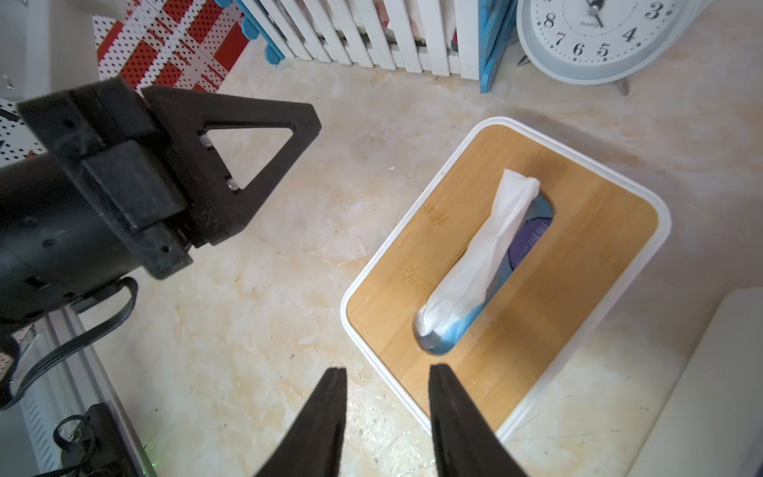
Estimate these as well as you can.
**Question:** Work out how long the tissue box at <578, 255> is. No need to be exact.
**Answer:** 19 centimetres

